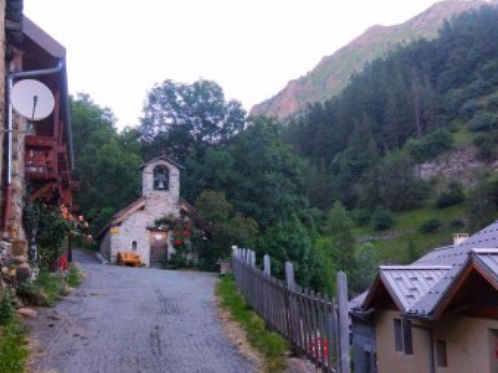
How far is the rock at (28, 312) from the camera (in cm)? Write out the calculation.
Opposite edges: (16, 311), (37, 313)
True size ≈ 36.7 cm
Size in pixels = √((37 - 16)² + (313 - 311)²) = 21 px
Focal length ≈ 610 px
Depth = focal length · true size / size in pixels = 610 · 36.7 / 21 = 1066.0 cm
